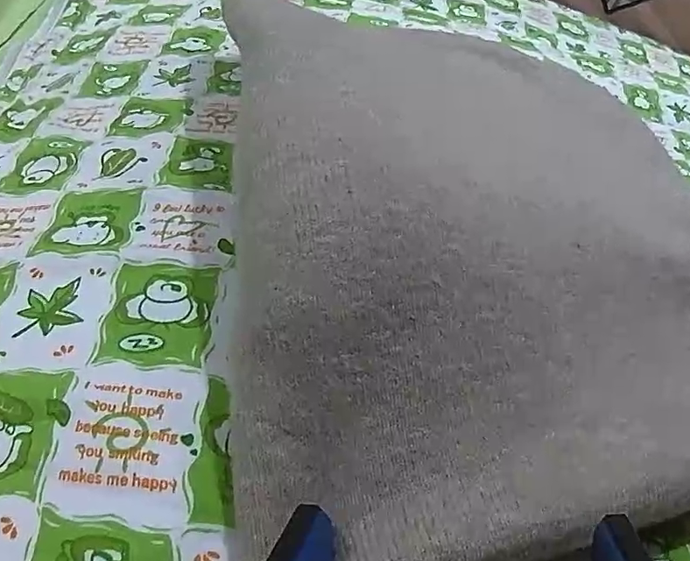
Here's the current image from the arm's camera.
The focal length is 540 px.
<question>How far does the point at <297, 109> lie from the point of view of this shot? In cm, please. Leave out the unit.</question>
<answer>17.4</answer>
<question>Between the point at <49, 187> and the point at <480, 368>, which is nearer the lens?</question>
<answer>point at <480, 368></answer>
<question>distance camera the point at <391, 444>
In cm, please. Leave out the unit.</question>
<answer>12.3</answer>
<question>What depth would a depth sensor at the camera report for the point at <308, 232>? In cm, please. Leave out the unit.</question>
<answer>14.2</answer>
<question>I'm trying to figure out how much farther back the point at <93, 62> is than the point at <494, 354>. Any idea? In cm, please. Leave out the unit.</question>
<answer>17.8</answer>
<question>Between the point at <93, 62> and the point at <297, 109>, what's the distance? In cm, please. Leave out the unit.</question>
<answer>22.6</answer>
